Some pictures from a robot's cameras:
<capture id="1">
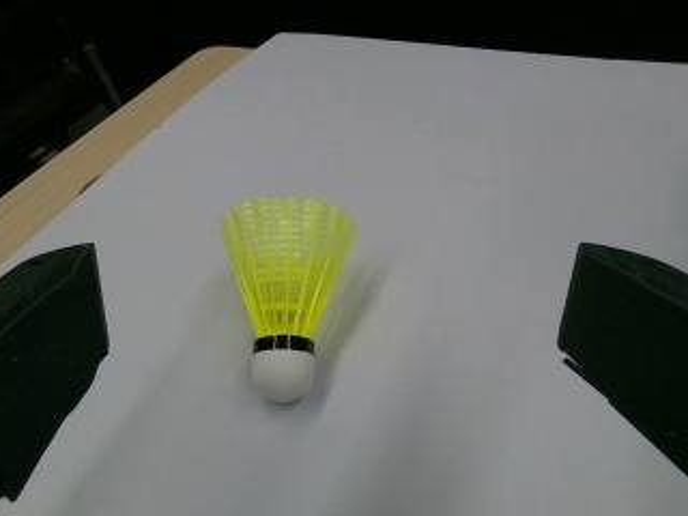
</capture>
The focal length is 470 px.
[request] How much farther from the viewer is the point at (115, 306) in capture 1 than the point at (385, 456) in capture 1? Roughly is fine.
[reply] approx. 0.06 meters
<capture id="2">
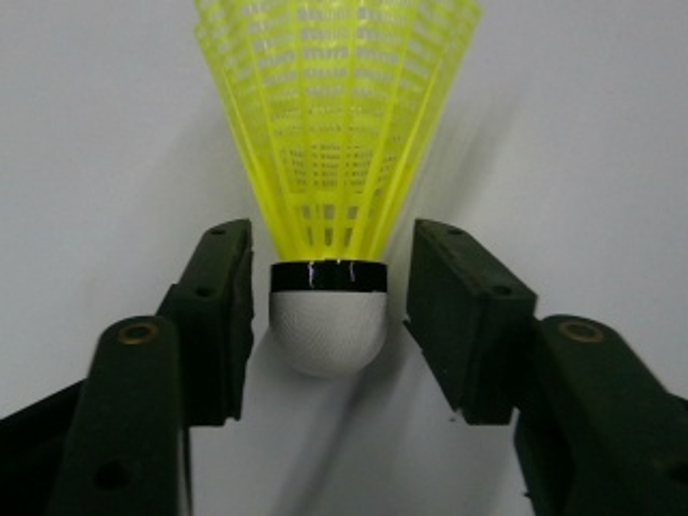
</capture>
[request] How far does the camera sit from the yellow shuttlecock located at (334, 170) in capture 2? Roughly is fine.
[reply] approx. 0.08 meters
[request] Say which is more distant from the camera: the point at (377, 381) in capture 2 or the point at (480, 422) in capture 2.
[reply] the point at (377, 381) in capture 2
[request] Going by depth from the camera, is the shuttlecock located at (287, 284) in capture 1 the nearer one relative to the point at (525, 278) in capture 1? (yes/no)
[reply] yes
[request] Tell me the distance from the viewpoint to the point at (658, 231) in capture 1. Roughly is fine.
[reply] approx. 0.26 meters
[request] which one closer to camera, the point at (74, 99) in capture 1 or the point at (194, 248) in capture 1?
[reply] the point at (194, 248) in capture 1
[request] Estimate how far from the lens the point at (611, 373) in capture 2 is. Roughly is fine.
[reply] approx. 0.06 meters
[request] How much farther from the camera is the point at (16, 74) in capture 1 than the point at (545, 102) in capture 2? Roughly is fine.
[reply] 0.83 meters
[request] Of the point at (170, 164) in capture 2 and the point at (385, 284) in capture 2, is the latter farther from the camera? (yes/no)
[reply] no
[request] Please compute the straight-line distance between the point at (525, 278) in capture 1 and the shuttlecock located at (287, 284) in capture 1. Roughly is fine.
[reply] approx. 0.12 meters
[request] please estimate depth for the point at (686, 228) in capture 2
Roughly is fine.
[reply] approx. 0.12 meters
